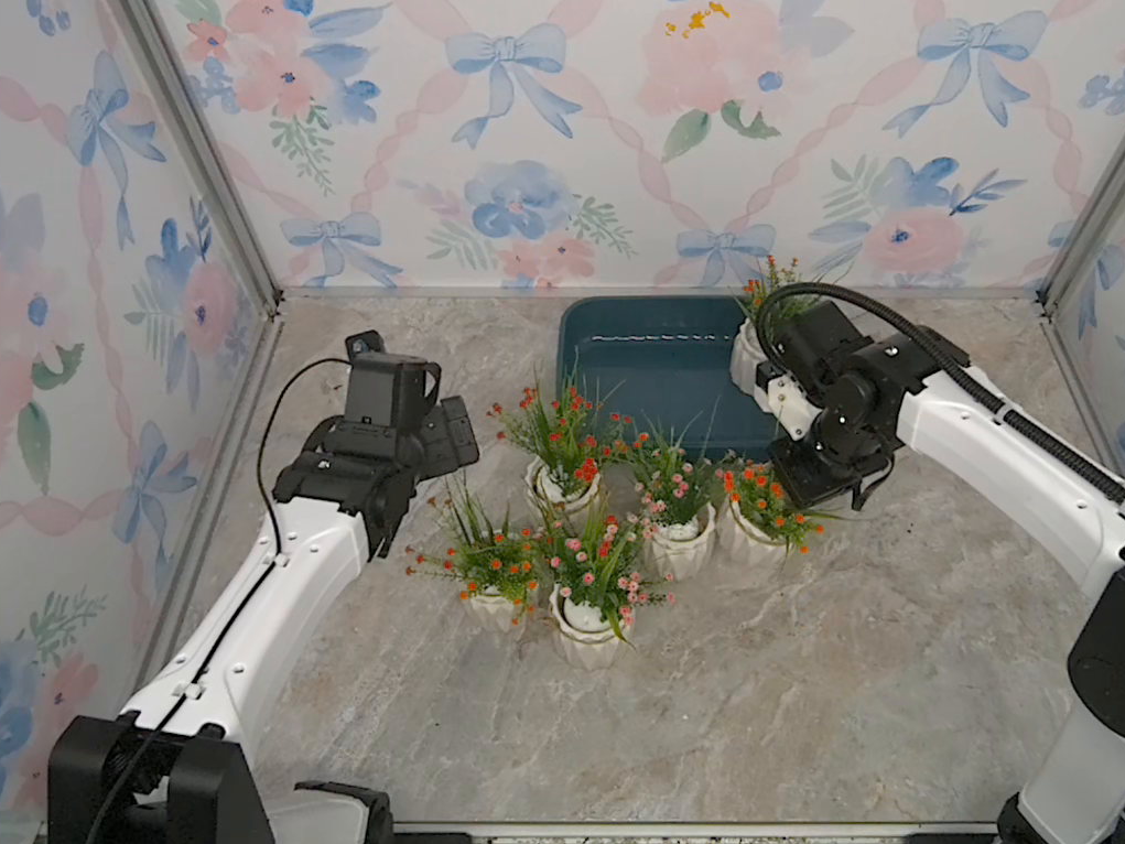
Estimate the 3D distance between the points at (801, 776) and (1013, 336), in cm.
70.3
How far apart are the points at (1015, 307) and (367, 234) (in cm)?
96.3
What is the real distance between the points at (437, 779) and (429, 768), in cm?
1.4
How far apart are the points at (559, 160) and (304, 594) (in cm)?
73.0
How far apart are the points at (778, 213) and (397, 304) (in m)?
0.570
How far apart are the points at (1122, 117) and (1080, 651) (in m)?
0.811
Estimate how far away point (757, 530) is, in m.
0.819
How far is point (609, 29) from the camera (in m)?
0.964
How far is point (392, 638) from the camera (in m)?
0.906
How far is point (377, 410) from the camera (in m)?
0.639
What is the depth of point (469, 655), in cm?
89.4
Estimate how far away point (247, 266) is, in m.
1.187
